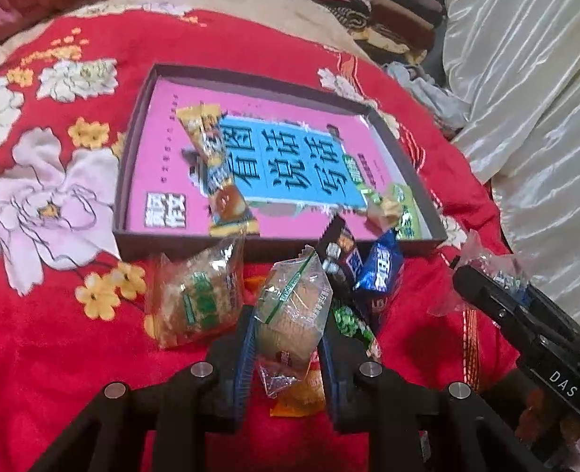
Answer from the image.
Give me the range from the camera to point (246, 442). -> 14.1 cm
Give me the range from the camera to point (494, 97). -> 113.0 cm
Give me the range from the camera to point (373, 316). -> 20.4 cm
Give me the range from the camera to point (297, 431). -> 15.6 cm
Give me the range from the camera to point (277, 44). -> 48.4 cm
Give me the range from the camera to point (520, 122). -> 103.5 cm
